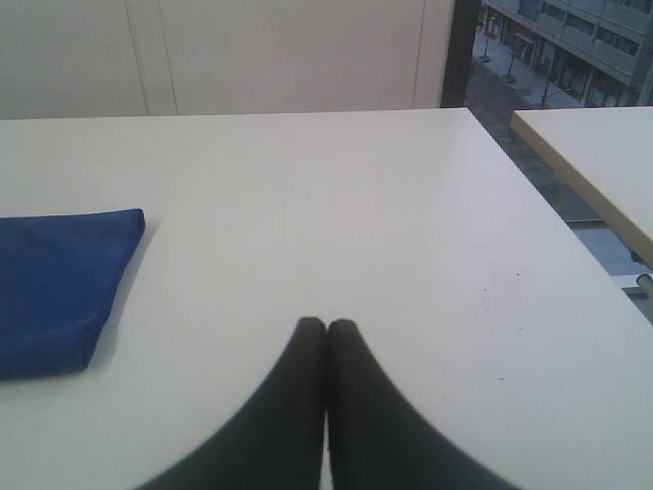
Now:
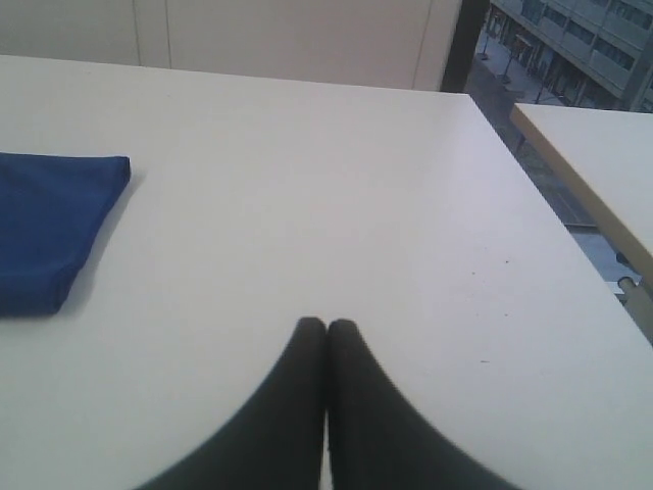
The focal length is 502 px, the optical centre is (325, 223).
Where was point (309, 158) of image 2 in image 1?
[314, 189]
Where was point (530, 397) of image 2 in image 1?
[546, 407]
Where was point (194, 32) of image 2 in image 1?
[197, 74]
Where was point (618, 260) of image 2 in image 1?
[634, 259]
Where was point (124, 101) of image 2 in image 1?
[135, 153]
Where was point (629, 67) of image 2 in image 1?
[634, 53]
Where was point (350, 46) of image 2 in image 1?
[348, 70]
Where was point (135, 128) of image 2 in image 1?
[146, 178]
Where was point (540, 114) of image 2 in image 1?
[541, 120]
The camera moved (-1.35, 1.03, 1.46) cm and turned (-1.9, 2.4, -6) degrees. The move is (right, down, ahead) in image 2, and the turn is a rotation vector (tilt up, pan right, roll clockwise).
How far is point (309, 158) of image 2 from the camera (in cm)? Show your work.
Match in image 1: (314, 189)
Lens distortion: small
Corrected for the turn = (314, 189) rotated by (1.9, -2.4, 6) degrees = (297, 170)
Disparity in x = 297 - 309 = -12 px
Pixels from centre = 297 - 325 = -28 px
Depth = (focal length · move right - pixels from centre · move ahead) / disparity = (502 · (-1.35) - (-28) · 1.46) / (-12) = (-677.7 - (-40.88)) / (-12) = -636.82 / (-12) = 53.1 cm
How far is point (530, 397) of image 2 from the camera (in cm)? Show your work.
Match in image 1: (546, 407)
Lens distortion: small
Corrected for the turn = (546, 407) rotated by (1.9, -2.4, 6) degrees = (500, 406)
Disparity in x = 500 - 530 = -30 px
Pixels from centre = 500 - 325 = 175 px
Depth = (focal length · move right - pixels from centre · move ahead) / disparity = (502 · (-1.35) - 175 · 1.46) / (-30) = (-677.7 - 255.5) / (-30) = -933.2 / (-30) = 31.1 cm
